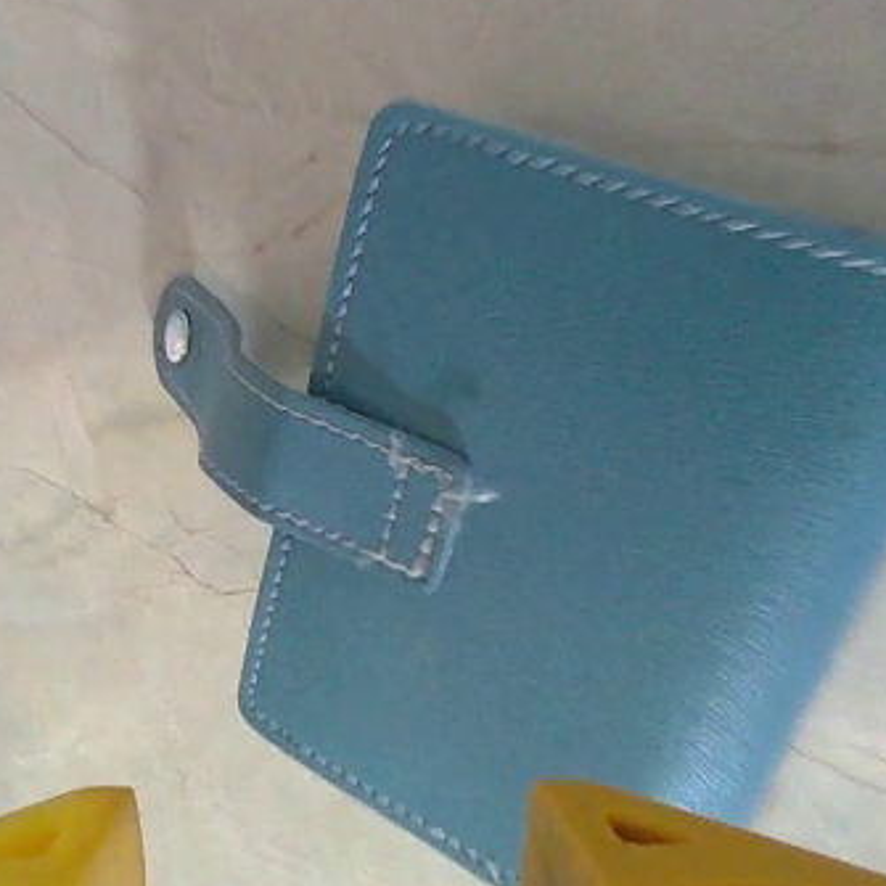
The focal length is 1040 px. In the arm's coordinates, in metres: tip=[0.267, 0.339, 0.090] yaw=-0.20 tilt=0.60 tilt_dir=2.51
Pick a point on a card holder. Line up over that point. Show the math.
Card holder: at (617, 527)
Going straight down, the gripper lands at: (559, 622)
Error right in the image ≈ 0.008 m
Error up in the image ≈ 0.015 m
Image right, in the arm's axes = (cos(yaw), sin(yaw)) = (cos(-0.20), sin(-0.20)) = (0.980, -0.199)
Image up, in the arm's axes = (-sin(yaw), cos(yaw)) = (0.199, 0.980)
Move = error right × image right + error up × image up = 0.008 × (0.980, -0.199) + 0.015 × (0.199, 0.980) = (0.011, 0.013) m
Target = tip + move = (0.267, 0.339) + (0.011, 0.013) = (0.278, 0.352) m
Distance to move = √(0.011² + 0.013²) = 0.017 m
Already lined up (within 0.02 m)? 0.017 < 0.02, so yes
